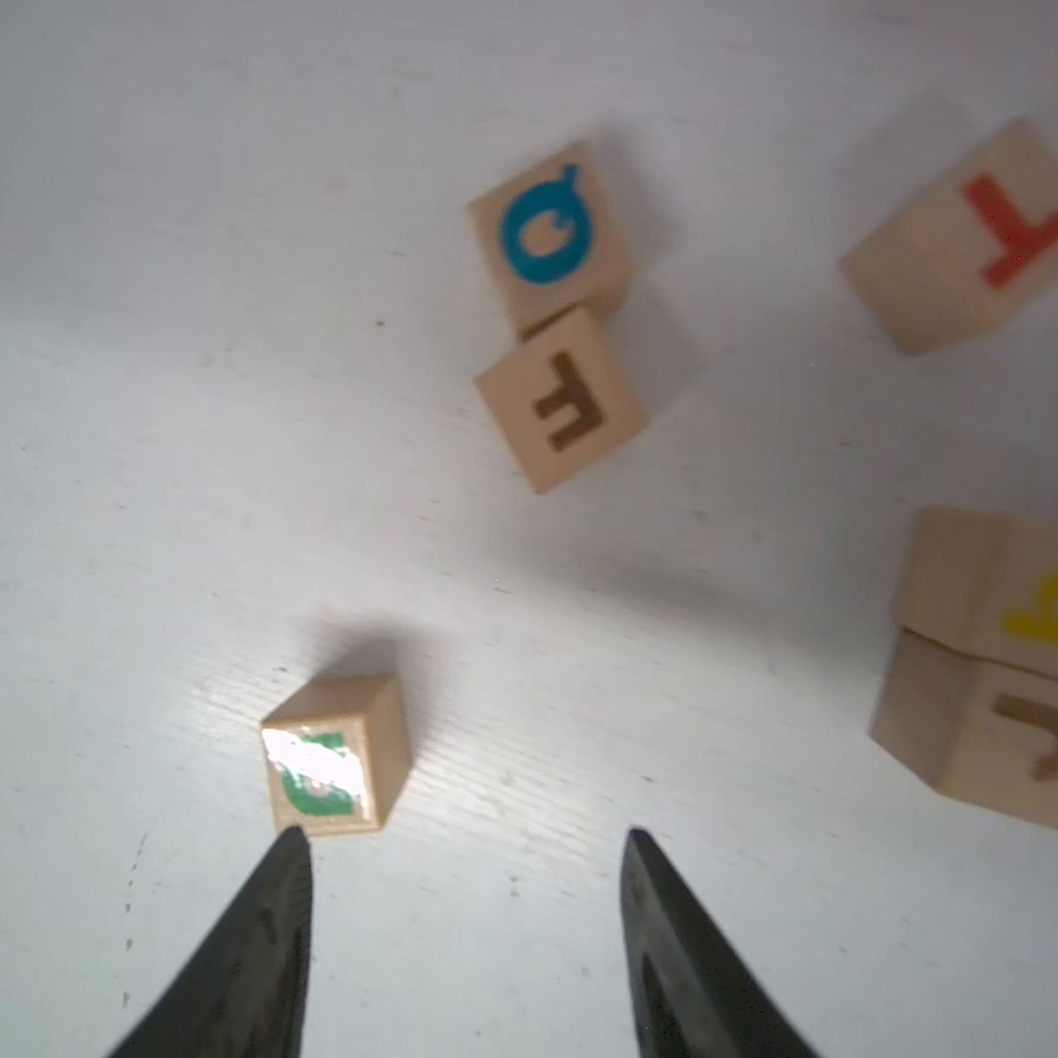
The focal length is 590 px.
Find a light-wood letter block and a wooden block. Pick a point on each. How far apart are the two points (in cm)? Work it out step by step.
Light-wood letter block: at (547, 229), depth ≈ 13.4 cm
Wooden block: at (1005, 226), depth ≈ 12.2 cm
Gap in the image plane ≈ 9.3 cm
Depth gap = 13.4 - 12.2 = 1.2 cm
Straight-line distance = sqrt(gap in the image plane^2 + depth gap^2) = sqrt(9.3^2 + 1.2^2) = 9.4 cm
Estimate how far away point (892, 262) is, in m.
0.134
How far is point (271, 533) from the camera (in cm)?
18.0
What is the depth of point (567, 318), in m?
0.134
